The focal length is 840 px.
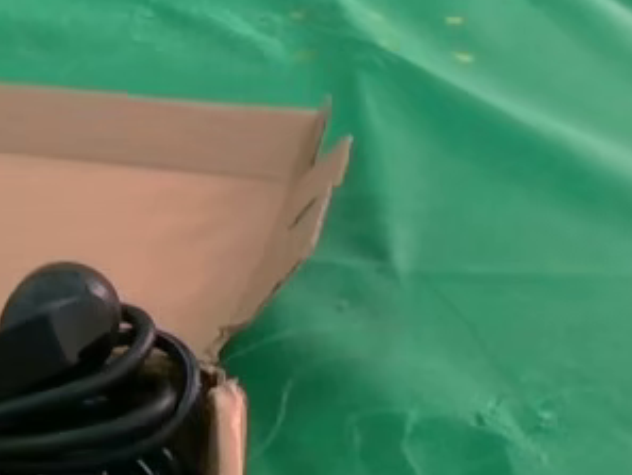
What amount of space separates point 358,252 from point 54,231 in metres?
0.135

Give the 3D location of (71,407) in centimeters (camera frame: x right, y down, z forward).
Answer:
(-7.1, 4.9, 24.2)

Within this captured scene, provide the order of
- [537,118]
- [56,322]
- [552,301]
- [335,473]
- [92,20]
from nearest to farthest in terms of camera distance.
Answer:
1. [56,322]
2. [335,473]
3. [552,301]
4. [537,118]
5. [92,20]

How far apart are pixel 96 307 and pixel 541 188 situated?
0.832 feet

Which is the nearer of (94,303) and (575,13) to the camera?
(94,303)

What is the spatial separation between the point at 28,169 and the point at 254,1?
0.805ft

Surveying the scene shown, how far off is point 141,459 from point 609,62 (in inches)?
15.93

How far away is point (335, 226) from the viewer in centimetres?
39.5

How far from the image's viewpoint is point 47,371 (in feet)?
0.775

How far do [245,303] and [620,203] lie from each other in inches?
8.23

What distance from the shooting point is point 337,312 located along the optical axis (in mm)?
350

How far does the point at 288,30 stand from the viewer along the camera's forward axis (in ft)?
1.823

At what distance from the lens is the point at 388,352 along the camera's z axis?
0.335 m

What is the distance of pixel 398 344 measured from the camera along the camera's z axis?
33.8 centimetres

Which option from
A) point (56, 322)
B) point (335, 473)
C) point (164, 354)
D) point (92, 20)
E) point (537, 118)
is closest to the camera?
point (56, 322)

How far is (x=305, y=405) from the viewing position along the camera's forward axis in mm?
314

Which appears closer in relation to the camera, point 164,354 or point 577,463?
point 164,354

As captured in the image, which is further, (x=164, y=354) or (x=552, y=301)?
(x=552, y=301)

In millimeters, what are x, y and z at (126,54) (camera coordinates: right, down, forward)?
(-123, -119, 527)

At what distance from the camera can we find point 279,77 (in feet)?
1.664

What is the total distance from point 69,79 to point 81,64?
20mm

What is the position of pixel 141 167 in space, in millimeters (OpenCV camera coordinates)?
(-89, -36, 422)

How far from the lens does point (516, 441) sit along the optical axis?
30.5cm
